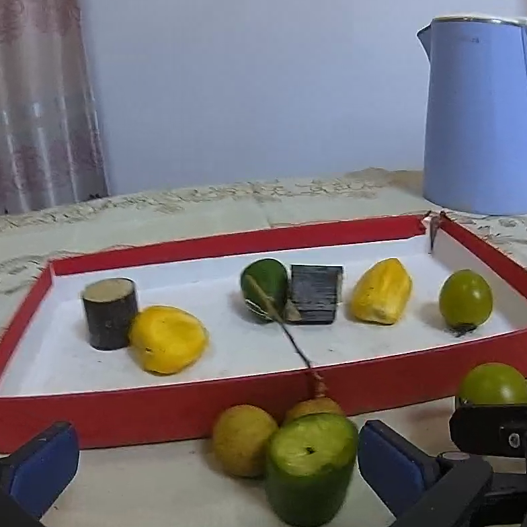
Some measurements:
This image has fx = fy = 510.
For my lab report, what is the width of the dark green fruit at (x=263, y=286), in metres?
0.030 metres
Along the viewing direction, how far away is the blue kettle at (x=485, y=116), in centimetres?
48.0 centimetres
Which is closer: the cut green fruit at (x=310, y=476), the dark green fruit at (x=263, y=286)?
The cut green fruit
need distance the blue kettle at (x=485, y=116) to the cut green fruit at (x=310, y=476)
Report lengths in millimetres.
494 millimetres
